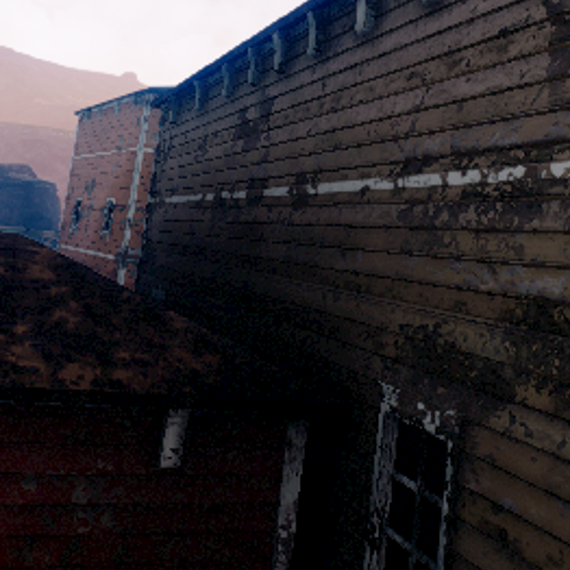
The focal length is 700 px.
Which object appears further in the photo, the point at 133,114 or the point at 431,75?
the point at 133,114

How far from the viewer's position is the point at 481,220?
16.4ft

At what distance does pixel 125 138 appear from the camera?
25.7 metres

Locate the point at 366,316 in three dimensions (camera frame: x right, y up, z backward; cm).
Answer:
(70, -21, -630)

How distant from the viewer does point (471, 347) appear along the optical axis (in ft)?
16.5

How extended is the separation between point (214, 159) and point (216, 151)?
152 millimetres

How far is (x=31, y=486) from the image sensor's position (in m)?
5.28

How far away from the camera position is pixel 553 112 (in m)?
4.44

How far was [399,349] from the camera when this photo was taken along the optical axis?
5.83m

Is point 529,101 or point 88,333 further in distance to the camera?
point 88,333

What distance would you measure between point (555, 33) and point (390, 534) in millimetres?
3914

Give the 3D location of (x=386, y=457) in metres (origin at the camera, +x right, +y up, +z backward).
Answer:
(0.79, -1.29, -5.91)

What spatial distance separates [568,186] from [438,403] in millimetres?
1873

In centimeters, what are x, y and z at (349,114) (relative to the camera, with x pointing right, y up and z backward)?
(65, 177, -690)

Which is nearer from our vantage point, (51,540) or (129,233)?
(51,540)

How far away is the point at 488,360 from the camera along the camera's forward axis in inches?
193

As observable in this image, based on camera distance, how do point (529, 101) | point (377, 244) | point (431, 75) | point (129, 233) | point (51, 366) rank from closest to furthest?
1. point (529, 101)
2. point (51, 366)
3. point (431, 75)
4. point (377, 244)
5. point (129, 233)

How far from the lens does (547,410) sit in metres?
4.40

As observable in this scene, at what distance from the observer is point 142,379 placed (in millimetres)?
5434

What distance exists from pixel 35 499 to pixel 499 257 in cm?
370

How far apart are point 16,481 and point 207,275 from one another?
5453mm

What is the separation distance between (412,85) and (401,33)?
62cm

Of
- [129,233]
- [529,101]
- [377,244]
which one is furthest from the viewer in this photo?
[129,233]
